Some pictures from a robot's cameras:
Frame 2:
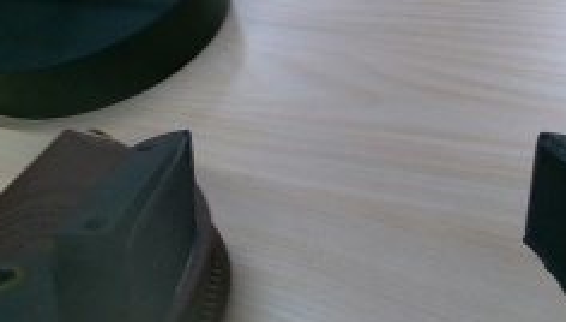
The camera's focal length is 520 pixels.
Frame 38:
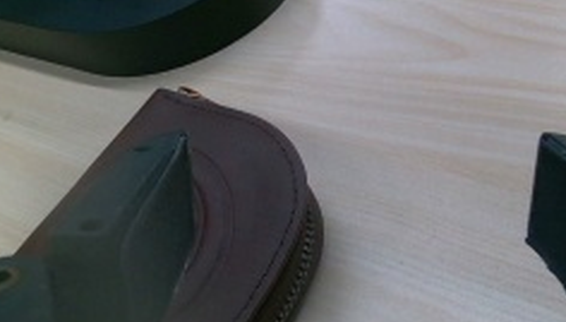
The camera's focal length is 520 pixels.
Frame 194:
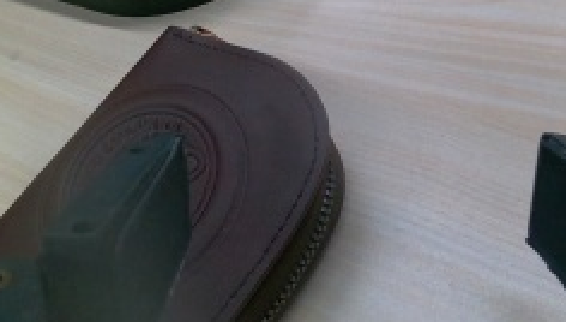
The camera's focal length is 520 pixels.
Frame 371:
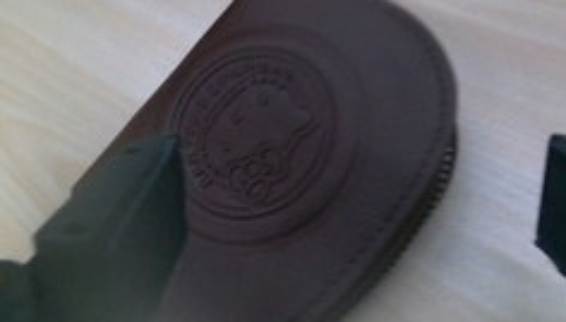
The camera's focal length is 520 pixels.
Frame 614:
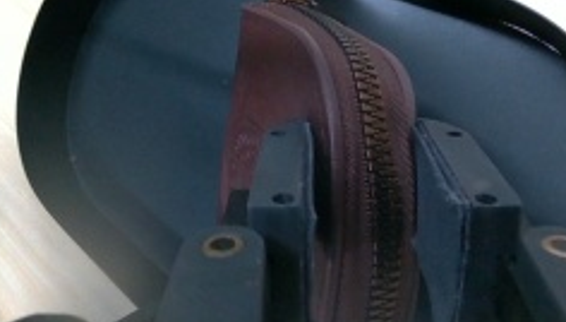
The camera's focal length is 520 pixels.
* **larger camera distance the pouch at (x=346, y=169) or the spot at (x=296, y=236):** pouch at (x=346, y=169)
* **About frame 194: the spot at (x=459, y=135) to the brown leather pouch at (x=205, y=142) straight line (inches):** 3
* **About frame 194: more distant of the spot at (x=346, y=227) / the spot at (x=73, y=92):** spot at (x=73, y=92)
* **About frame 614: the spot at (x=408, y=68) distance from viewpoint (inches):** 7
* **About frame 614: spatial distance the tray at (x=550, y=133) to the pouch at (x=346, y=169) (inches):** 3
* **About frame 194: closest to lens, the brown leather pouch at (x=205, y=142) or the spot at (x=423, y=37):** brown leather pouch at (x=205, y=142)
